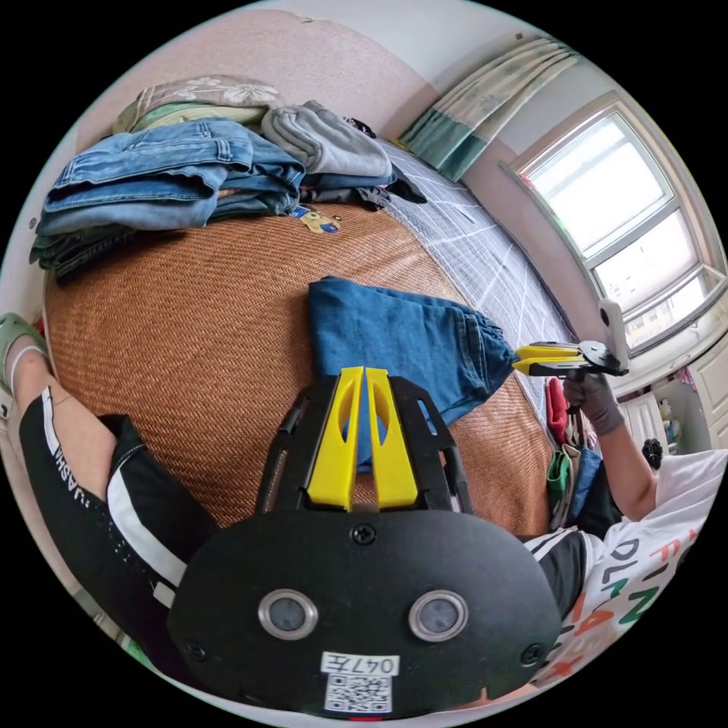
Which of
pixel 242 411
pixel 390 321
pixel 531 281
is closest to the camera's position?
pixel 242 411

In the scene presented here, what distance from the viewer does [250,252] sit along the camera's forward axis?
46.8cm

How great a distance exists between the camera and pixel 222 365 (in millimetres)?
366

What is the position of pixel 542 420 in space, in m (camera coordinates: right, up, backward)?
(1.151, -0.328, -1.081)

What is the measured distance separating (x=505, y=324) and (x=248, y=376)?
1415mm

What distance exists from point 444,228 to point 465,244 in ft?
0.74

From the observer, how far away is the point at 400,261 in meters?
0.79

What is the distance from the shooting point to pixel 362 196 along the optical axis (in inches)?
29.55

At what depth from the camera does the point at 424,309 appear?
654 millimetres

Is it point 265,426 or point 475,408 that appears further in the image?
point 475,408

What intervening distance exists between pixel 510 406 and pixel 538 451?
1.356 ft

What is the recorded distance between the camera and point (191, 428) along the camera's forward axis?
30.1 cm

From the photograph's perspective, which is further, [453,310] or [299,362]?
[453,310]

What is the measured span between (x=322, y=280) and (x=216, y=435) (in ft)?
1.38

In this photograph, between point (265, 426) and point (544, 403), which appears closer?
point (265, 426)

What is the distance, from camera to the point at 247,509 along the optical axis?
305mm

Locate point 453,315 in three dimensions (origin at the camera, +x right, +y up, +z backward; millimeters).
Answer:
(300, 188, -678)

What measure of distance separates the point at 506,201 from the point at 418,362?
12.868 ft

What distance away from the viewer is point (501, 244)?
2.17 metres

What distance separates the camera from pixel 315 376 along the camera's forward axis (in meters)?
0.46

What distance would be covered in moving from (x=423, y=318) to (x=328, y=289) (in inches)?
12.41

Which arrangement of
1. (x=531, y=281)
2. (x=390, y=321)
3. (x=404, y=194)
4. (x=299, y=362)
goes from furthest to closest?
(x=531, y=281)
(x=404, y=194)
(x=390, y=321)
(x=299, y=362)

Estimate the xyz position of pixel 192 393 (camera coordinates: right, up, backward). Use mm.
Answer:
(-325, -43, -319)
